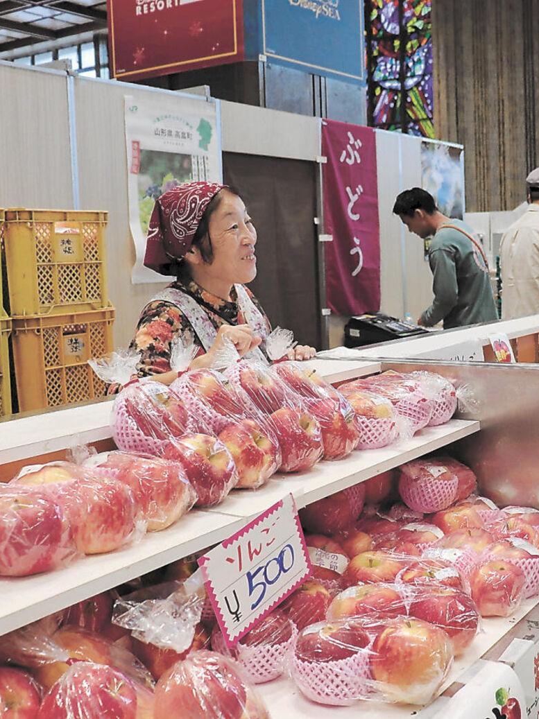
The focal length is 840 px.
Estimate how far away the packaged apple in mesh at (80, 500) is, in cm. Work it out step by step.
Opposite edges: (45, 464), (123, 547)
Actual span ≈ 15.6 cm
Apparent span = √((123 − 45)² + (547 − 464)²) = 114 px
Distance = focal length × actual span ÷ apparent span = 840 × 15.6 ÷ 114 = 114.9 cm
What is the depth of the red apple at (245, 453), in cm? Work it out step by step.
Opposite edges: (240, 421), (262, 484)
Actual span ≈ 11.8 cm
Apparent span = √((262 − 240)² + (484 − 421)²) = 67 px
Distance = focal length × actual span ÷ apparent span = 840 × 11.8 ÷ 67 = 147.9 cm
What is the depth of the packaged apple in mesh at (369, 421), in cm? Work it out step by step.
Opposite edges: (355, 387), (373, 449)
Actual span ≈ 13.9 cm
Apparent span = √((373 − 355)² + (449 − 387)²) = 65 px
Distance = focal length × actual span ÷ apparent span = 840 × 13.9 ÷ 65 = 179.6 cm
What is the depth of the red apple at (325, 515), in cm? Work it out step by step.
Opposite edges: (302, 528), (355, 506)
Actual span ≈ 12.8 cm
Apparent span = √((355 − 302)² + (528 − 506)²) = 57 px
Distance = focal length × actual span ÷ apparent span = 840 × 12.8 ÷ 57 = 188.6 cm
